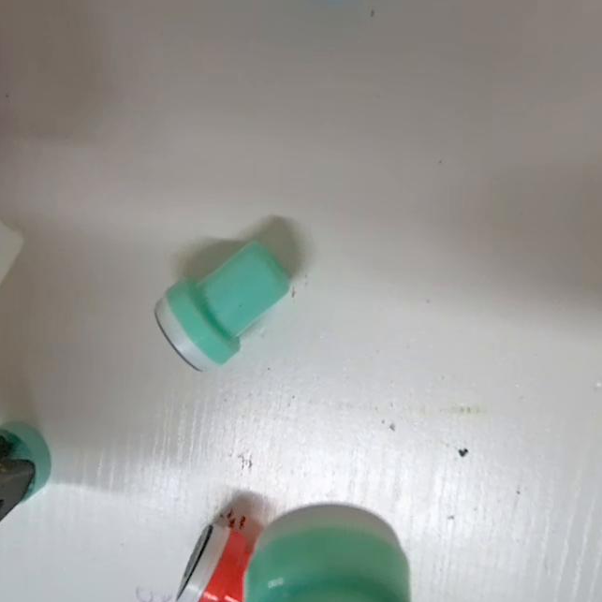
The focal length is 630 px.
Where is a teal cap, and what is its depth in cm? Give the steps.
Position in the image: (210, 309)
Edges: (172, 345), (278, 262)
Span in pixels = sqrt((278 - 172)^2 + (345 - 262)^2) = 135 px
Actual span ≈ 3.7 cm
Depth = focal length * actual span / span in pixels = 630 * 3.7 / 135 = 17.3 cm
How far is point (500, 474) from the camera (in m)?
0.190
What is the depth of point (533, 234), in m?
0.177
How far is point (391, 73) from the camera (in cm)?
17.7
